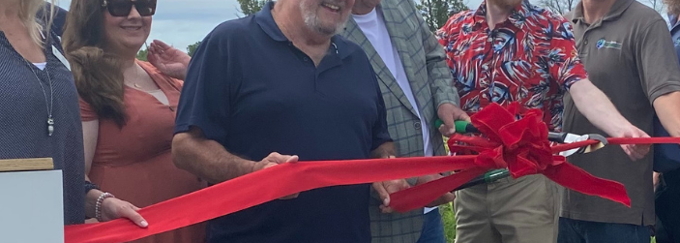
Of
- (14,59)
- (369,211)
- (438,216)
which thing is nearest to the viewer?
(14,59)

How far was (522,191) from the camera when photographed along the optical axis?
408 cm

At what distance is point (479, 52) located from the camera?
415cm

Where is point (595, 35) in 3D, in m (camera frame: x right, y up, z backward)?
(1.19, 0.40, -4.32)

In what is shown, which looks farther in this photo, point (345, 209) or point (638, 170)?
point (638, 170)

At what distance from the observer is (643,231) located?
4144 mm

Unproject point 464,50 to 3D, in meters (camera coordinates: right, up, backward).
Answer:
(0.56, 0.32, -4.22)

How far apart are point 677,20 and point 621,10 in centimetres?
44

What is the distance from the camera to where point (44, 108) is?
2.91m

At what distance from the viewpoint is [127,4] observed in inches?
149

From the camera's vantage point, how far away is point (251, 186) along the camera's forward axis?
2.95 metres

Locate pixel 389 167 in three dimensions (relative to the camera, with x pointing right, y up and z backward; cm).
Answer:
(17, -16, -322)

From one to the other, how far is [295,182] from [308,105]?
33 cm

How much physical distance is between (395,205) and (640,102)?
1.41m

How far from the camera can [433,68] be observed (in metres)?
4.08

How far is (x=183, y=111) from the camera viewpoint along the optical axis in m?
3.21

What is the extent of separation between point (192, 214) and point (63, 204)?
374mm

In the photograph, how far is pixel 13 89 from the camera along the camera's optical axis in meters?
2.83

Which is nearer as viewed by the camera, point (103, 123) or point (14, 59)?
point (14, 59)

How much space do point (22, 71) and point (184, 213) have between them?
0.63 metres

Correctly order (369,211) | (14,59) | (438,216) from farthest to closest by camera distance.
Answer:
(438,216) > (369,211) > (14,59)

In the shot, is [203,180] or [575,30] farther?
[575,30]

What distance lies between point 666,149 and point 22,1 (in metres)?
2.79
